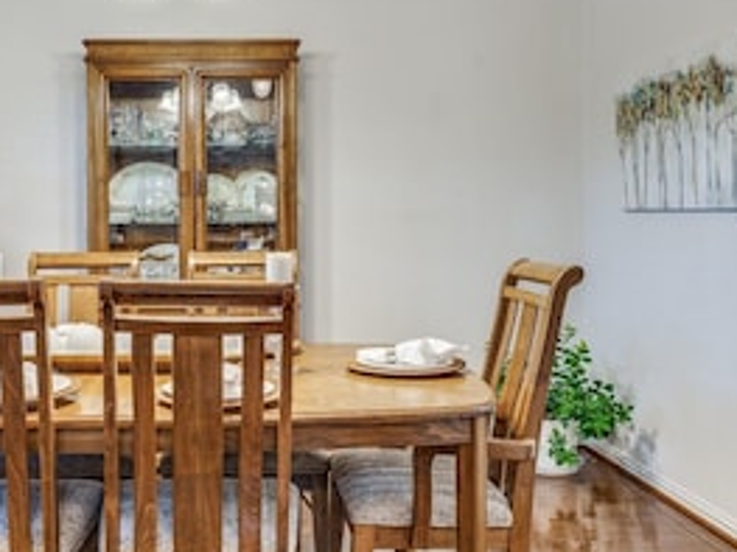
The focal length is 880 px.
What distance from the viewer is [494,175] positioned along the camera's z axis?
14.5ft

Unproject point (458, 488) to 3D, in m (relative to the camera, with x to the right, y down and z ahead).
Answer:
(0.19, 0.46, 2.02)

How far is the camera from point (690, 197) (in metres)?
3.44

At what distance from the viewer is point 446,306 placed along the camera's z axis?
174 inches

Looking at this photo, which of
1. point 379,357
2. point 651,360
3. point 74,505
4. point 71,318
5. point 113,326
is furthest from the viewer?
point 651,360

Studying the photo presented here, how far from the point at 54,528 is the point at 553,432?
8.39ft

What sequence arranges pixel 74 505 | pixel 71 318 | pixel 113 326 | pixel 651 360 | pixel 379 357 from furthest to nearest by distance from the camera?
pixel 651 360 → pixel 71 318 → pixel 379 357 → pixel 74 505 → pixel 113 326

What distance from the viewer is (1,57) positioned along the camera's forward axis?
3977 millimetres

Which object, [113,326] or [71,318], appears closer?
[113,326]

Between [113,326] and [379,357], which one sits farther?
[379,357]

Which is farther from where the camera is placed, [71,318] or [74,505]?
[71,318]

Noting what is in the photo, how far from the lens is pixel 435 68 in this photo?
4.35 m

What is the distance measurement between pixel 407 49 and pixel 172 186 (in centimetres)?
135

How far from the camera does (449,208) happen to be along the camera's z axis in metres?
4.41

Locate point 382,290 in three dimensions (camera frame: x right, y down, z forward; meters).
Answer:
(0.05, 0.06, 4.39)

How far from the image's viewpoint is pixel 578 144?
177 inches

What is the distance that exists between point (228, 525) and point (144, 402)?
15.4 inches

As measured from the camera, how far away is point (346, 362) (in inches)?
96.0

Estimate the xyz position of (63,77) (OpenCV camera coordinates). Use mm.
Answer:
(-1478, -962, 4032)

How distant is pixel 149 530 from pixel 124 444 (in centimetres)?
20

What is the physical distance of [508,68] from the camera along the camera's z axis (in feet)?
14.4

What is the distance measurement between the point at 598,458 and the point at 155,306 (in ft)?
10.0

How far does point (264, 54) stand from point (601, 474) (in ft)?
7.68
